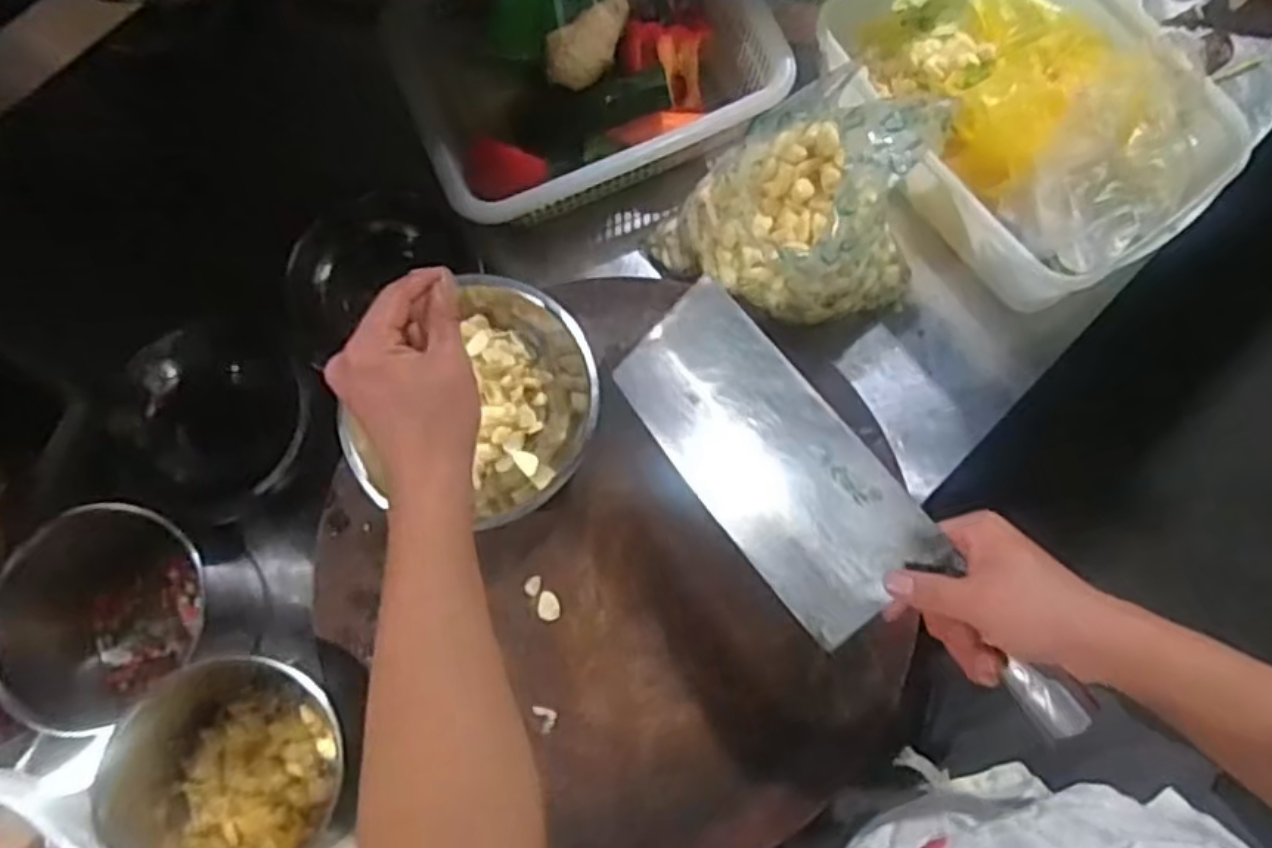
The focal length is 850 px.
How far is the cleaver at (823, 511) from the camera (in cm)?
53.2
